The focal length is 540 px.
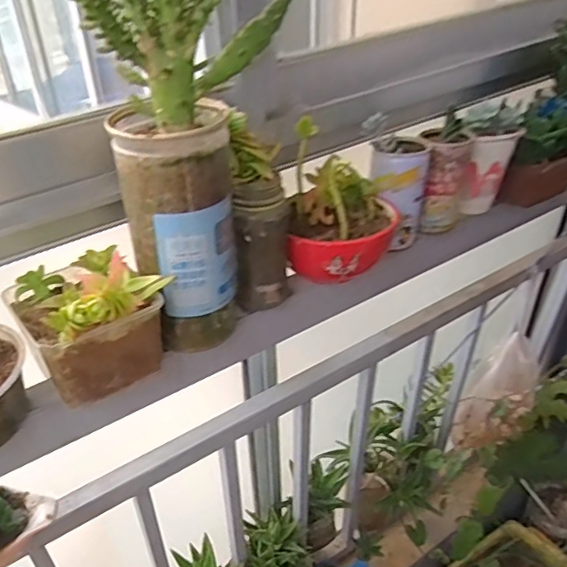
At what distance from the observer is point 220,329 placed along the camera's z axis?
21.39 inches

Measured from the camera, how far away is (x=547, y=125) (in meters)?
0.786

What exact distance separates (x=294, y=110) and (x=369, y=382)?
1.358 feet

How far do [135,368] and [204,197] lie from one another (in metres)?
0.164

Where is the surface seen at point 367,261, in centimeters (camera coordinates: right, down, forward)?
(8.8, -1.7, 62.0)

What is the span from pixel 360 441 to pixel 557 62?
60.9 centimetres

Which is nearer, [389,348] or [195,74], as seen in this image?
[195,74]

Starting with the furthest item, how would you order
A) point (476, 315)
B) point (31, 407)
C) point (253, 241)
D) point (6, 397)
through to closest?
point (476, 315) → point (253, 241) → point (31, 407) → point (6, 397)

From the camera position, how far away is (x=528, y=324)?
128.1 cm

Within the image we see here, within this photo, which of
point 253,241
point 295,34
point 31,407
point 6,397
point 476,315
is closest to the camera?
point 6,397

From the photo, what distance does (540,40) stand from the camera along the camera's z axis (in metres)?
0.897

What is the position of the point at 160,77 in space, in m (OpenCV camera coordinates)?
(-0.100, -0.156, 0.455)

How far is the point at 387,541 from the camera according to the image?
1.208 metres

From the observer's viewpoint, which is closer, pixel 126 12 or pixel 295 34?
pixel 126 12

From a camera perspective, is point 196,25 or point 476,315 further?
point 476,315

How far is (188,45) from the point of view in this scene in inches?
17.65

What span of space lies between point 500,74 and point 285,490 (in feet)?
2.480

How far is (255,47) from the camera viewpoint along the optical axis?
468 mm

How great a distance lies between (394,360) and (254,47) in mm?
734

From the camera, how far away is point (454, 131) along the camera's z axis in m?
0.710

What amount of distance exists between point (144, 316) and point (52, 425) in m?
0.145

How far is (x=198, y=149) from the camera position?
452mm

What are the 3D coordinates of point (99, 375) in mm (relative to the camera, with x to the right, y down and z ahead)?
(-166, 82, 459)
